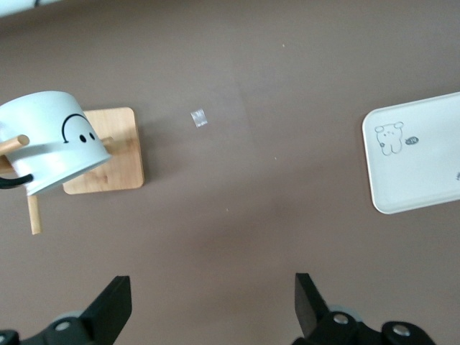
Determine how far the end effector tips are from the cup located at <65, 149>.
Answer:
approximately 22.7 cm
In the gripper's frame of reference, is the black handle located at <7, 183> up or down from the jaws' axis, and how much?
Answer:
4.5 cm up
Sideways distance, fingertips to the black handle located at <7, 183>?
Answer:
20.8 cm left
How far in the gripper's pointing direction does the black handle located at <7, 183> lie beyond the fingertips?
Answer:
approximately 10.8 cm
